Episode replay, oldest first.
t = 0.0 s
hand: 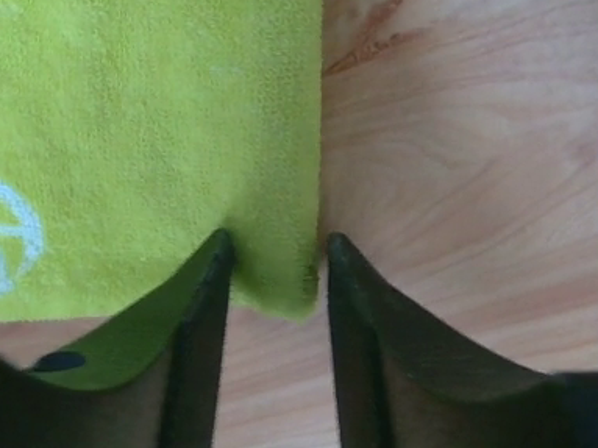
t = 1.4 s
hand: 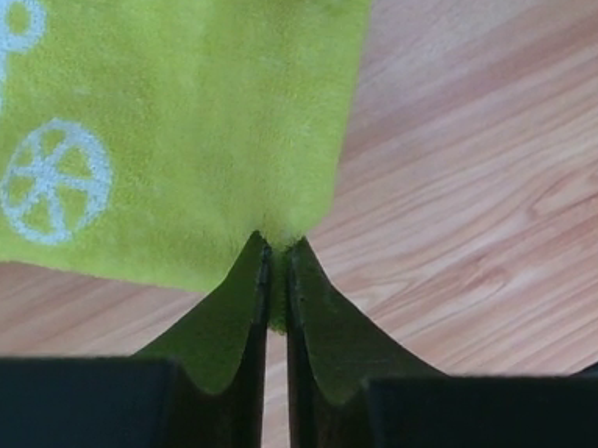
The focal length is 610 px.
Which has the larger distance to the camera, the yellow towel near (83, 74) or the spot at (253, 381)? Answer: yellow towel near (83, 74)
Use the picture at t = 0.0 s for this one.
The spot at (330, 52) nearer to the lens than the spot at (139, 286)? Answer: yes
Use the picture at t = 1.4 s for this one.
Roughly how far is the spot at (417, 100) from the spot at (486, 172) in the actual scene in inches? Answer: 1.4
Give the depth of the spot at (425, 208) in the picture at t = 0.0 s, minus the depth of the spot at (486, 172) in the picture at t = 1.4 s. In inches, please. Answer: -2.3
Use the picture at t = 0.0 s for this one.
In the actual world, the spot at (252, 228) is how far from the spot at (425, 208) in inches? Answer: 1.6
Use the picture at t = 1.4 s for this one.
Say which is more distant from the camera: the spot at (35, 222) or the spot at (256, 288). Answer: spot at (35, 222)
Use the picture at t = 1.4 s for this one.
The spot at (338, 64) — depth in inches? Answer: 5.1
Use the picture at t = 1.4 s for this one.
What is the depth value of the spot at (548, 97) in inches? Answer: 7.7
